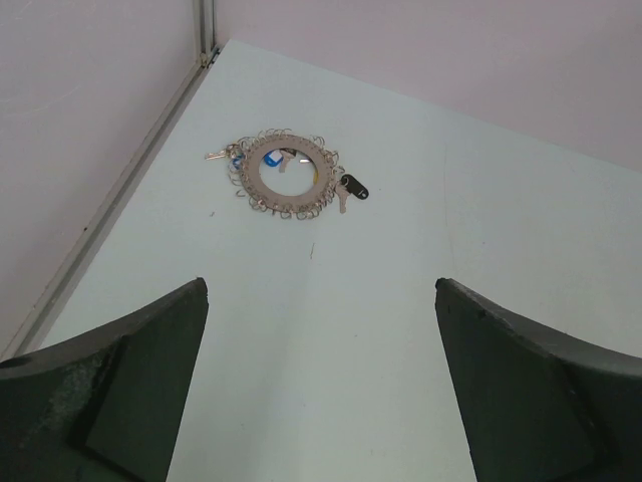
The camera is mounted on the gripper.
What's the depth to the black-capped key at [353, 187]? 58 cm
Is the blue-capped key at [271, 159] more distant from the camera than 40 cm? yes
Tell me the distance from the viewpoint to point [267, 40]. 70 cm
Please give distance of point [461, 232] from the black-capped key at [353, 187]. 18 cm
